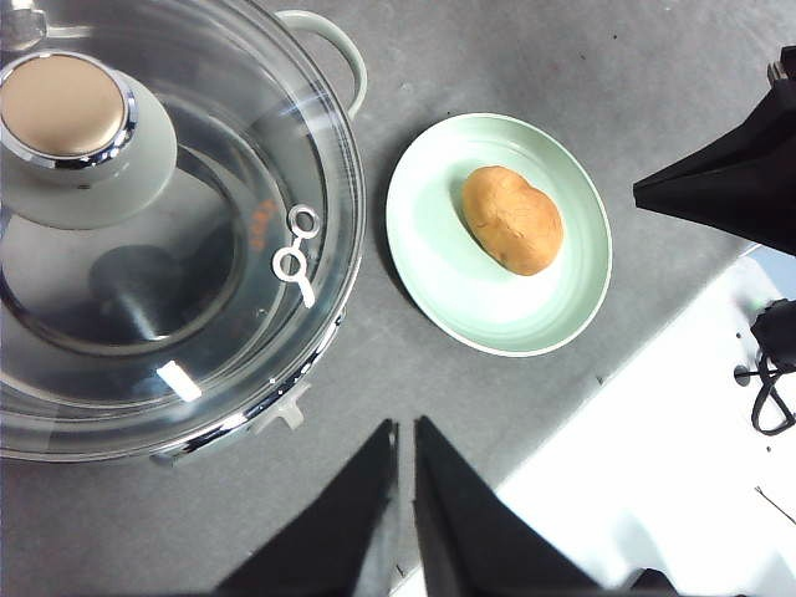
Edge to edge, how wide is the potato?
6.2cm.

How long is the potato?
9.2cm.

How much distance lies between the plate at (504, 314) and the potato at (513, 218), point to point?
7.8cm.

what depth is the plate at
46.0cm.

